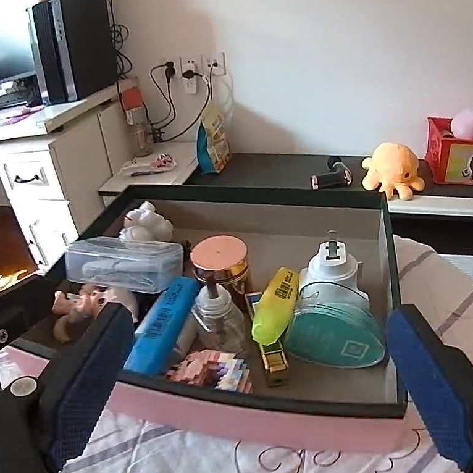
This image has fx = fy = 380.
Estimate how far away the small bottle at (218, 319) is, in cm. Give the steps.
Actual span ~ 3.1 cm
Edges: (199, 325), (243, 313)
Span in pixels = sqrt((243 - 199)**2 + (325 - 313)**2) = 46 px
Distance = focal length * actual span / span in pixels = 380 * 3.1 / 46 = 25.6 cm
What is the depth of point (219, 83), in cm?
131.0
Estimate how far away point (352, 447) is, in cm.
18.7
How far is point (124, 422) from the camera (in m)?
0.217
